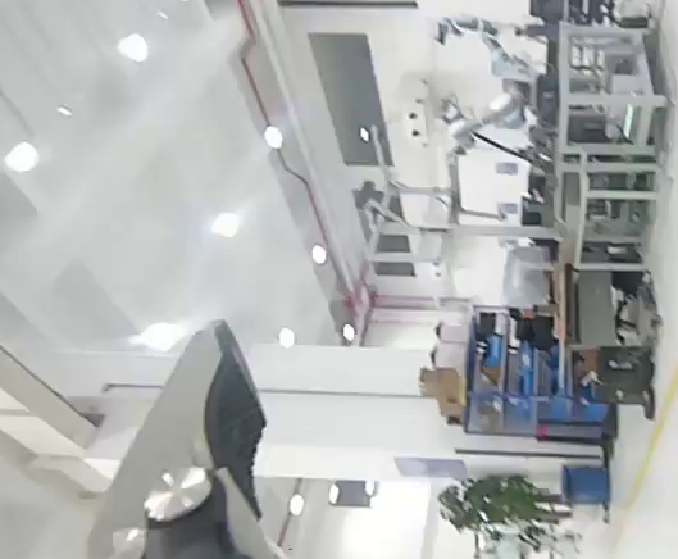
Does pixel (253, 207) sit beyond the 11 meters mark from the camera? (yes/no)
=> no
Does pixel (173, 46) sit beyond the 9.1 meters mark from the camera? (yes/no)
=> no
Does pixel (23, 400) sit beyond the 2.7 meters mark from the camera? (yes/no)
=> yes
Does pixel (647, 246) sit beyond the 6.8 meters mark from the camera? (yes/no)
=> no
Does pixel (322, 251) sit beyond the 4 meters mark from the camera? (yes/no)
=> yes
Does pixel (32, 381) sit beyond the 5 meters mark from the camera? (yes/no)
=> no
